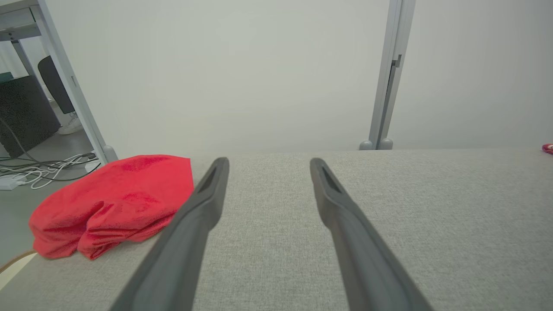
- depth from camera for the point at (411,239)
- ~8.8 in.
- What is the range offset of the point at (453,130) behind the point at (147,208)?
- ~16.5 in.
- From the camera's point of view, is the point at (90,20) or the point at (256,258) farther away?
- The point at (90,20).
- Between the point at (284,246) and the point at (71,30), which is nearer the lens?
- The point at (284,246).
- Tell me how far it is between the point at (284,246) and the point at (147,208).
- ~6.7 in.
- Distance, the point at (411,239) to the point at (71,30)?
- ~38.6 in.
